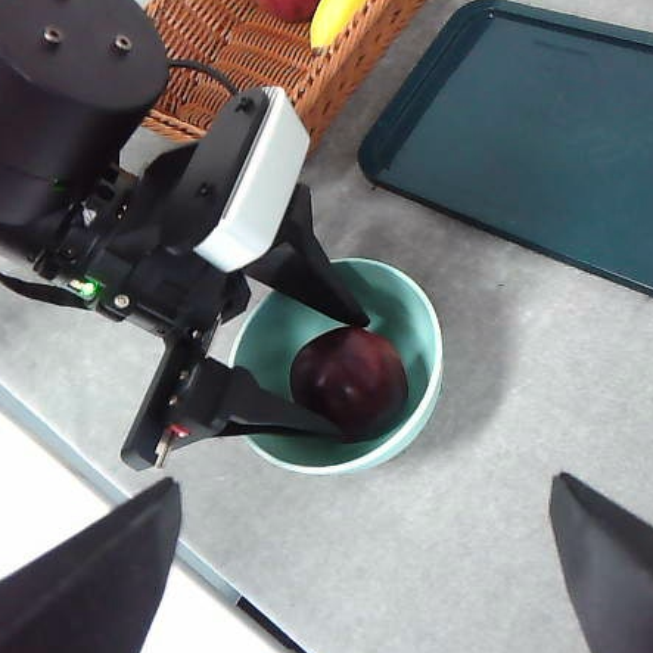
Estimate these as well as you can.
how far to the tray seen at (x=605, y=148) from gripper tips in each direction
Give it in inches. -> 5.6 inches right, 1.3 inches up, 12.2 inches forward
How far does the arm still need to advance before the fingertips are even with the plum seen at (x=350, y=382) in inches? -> ~7.8 inches
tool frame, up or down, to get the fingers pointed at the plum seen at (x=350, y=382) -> down
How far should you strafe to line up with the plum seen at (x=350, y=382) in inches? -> 0.3 inches left
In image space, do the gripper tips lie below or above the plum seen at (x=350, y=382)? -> below
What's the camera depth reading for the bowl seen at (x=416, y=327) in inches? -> ~14.6 inches
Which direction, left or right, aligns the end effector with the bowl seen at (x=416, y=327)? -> right
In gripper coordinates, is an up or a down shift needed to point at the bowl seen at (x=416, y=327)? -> down
